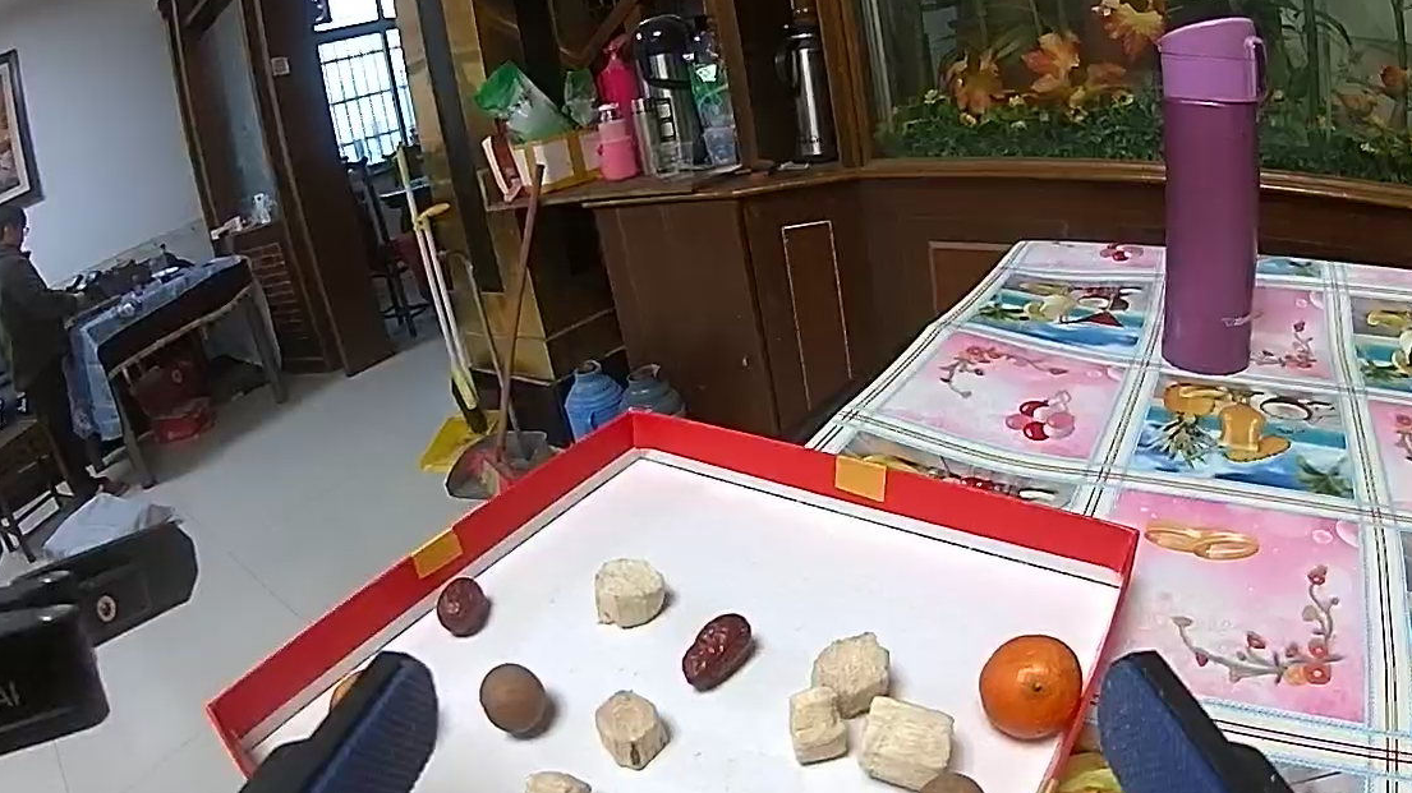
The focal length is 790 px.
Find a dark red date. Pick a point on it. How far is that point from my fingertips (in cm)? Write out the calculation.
Where the fingertips would meet: at (770, 654), depth ≈ 12.9 cm
Dark red date: at (720, 646), depth ≈ 25.8 cm
Forward = object depth − fingertip depth = 25.8 − 12.9 = 12.9 cm
Right of the fingertips ≈ -1.6 cm
Down from the fingertips ≈ 3.4 cm
Total distance = √(forward² + right² + down²) = √(12.9² + (-1.6)² + 3.4²) = 13.4 cm
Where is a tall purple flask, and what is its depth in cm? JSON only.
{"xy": [1209, 59], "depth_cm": 34.6}
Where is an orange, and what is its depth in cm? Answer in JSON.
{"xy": [1031, 681], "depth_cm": 21.0}
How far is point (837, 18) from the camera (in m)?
1.32
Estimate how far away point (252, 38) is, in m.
2.61
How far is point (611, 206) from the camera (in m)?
1.62
